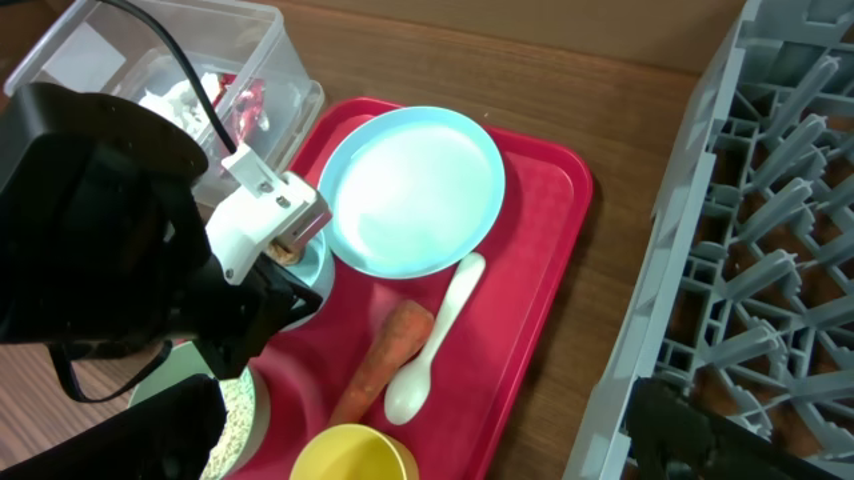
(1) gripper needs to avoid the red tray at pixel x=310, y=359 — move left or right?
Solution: right
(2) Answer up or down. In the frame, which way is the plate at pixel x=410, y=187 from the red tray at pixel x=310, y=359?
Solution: up
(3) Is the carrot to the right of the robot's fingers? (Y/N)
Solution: N
